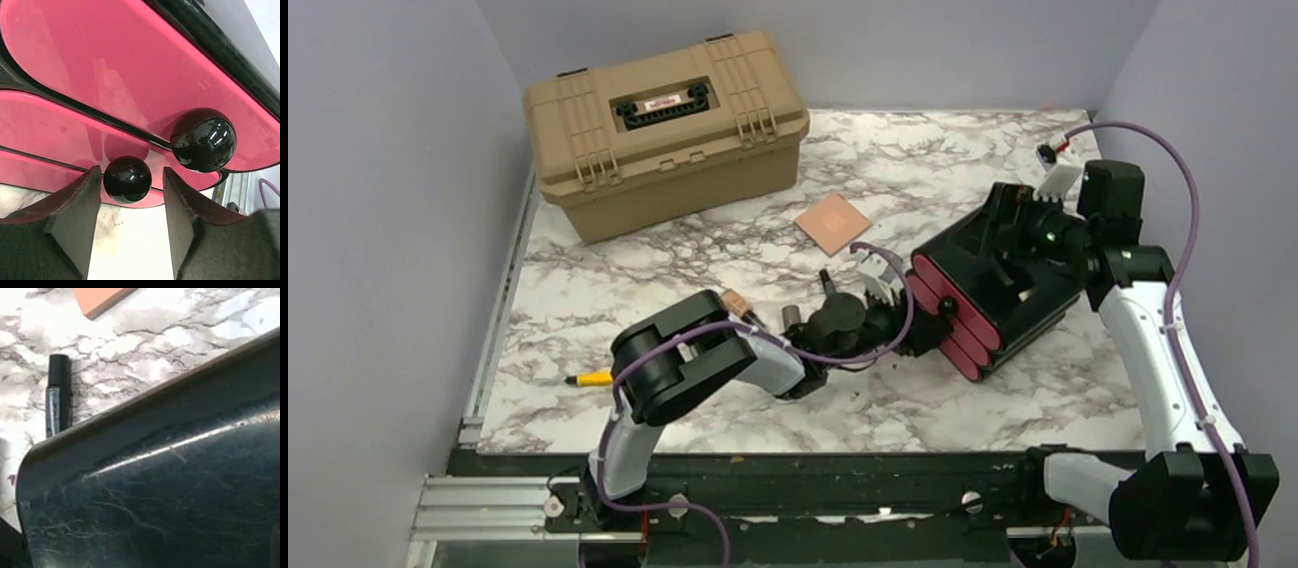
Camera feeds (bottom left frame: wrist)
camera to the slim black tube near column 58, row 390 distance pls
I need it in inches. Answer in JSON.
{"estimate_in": 16.1}
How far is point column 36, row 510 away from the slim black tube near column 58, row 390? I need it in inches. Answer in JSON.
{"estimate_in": 9.0}
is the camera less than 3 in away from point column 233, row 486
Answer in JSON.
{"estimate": false}
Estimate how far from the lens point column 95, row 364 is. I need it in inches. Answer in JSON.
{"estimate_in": 16.4}
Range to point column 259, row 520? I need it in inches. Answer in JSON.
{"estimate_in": 6.1}
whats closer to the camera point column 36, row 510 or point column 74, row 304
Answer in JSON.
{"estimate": "point column 36, row 510"}
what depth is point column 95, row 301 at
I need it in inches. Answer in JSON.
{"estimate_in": 16.1}
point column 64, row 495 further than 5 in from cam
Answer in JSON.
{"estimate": true}
